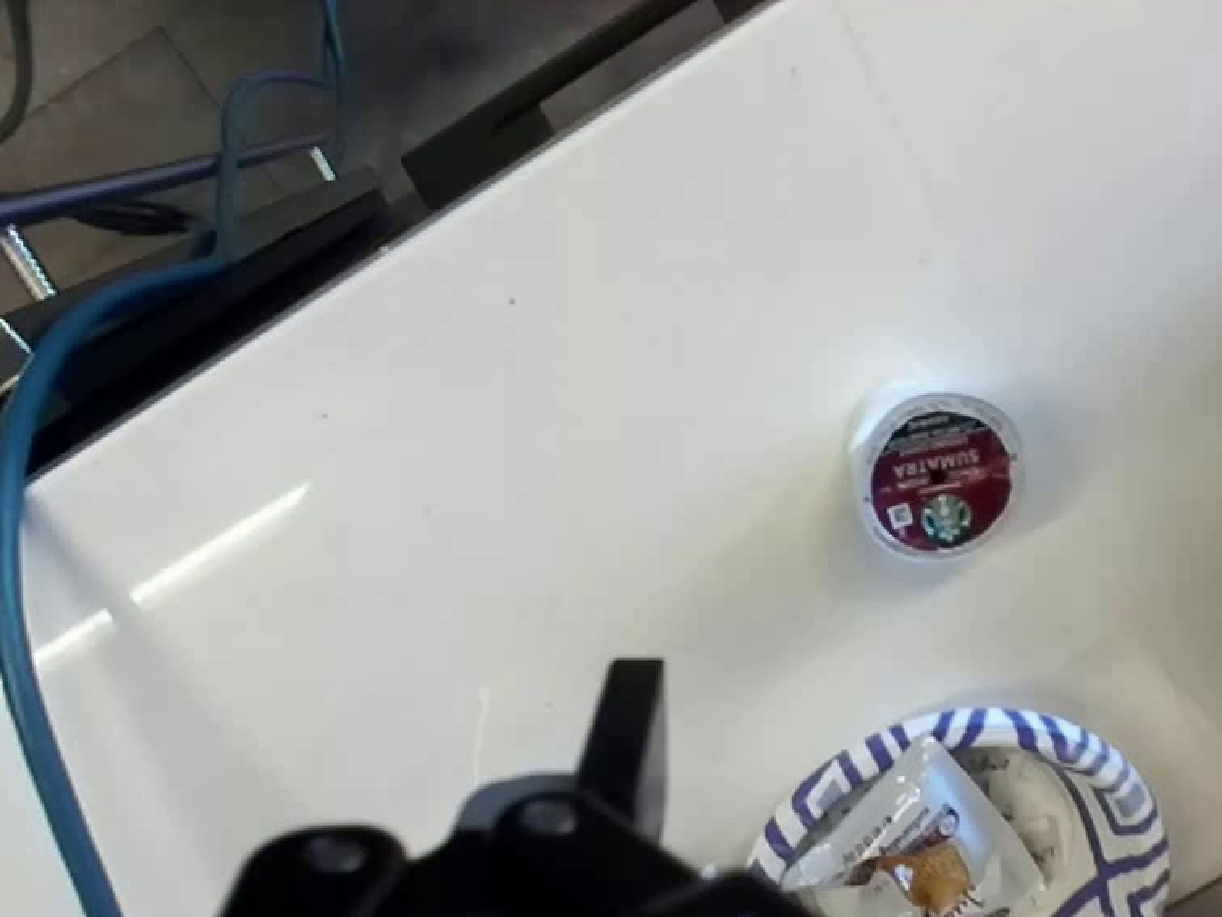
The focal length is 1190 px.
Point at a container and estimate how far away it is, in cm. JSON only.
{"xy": [936, 474], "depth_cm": 33.1}
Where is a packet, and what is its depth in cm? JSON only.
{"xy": [920, 843], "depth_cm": 38.7}
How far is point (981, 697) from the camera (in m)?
0.41
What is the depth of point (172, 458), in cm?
34.1
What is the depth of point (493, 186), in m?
0.32
